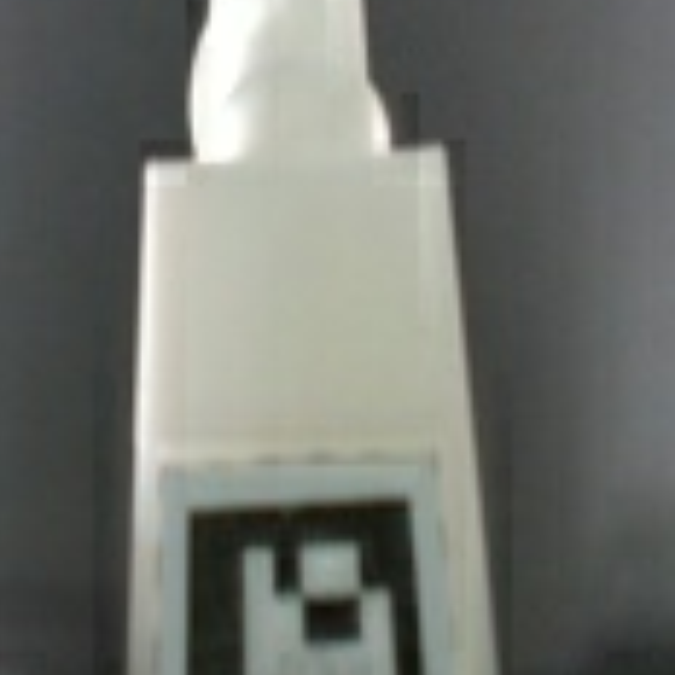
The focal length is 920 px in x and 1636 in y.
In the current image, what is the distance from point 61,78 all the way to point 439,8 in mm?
111

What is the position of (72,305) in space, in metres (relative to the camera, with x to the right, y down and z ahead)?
(-0.092, -0.006, 0.311)

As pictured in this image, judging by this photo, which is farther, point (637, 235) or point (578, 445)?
point (578, 445)

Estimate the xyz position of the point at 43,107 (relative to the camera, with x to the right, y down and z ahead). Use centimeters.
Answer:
(-8.9, -3.9, 27.1)

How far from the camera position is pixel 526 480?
35.5 centimetres

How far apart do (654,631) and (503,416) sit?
11.0 cm

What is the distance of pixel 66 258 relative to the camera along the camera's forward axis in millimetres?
301

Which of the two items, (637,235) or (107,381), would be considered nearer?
(637,235)

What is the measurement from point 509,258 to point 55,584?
215 millimetres

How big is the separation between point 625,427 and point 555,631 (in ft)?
0.272

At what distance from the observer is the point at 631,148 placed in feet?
0.918

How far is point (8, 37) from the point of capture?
258 millimetres

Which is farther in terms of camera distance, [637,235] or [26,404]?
[26,404]

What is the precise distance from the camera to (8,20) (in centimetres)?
25.6

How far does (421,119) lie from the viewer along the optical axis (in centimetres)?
27.4

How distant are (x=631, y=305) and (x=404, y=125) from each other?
8.8 centimetres

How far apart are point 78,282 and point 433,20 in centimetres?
13.1

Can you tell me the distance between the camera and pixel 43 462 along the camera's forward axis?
35.4cm

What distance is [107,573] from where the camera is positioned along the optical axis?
38.9 centimetres

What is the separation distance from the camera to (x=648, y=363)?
0.324 m

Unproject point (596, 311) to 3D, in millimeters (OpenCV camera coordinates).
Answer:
(84, -5, 313)
